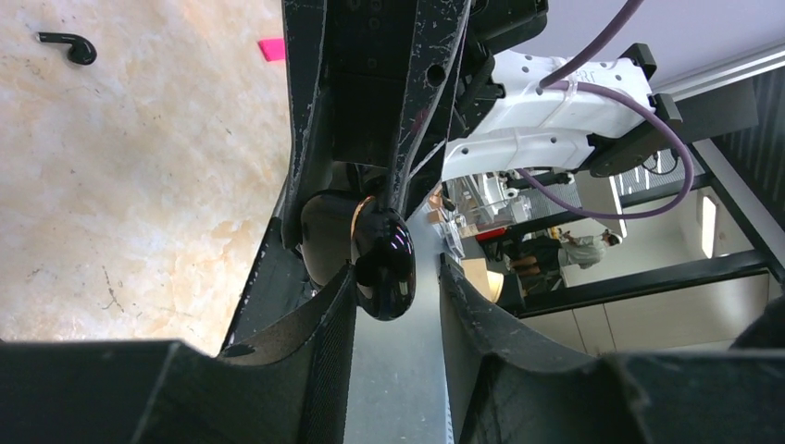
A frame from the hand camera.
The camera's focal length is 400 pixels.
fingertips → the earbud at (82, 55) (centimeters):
28.6
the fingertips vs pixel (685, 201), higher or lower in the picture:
lower
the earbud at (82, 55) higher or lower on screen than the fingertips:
higher
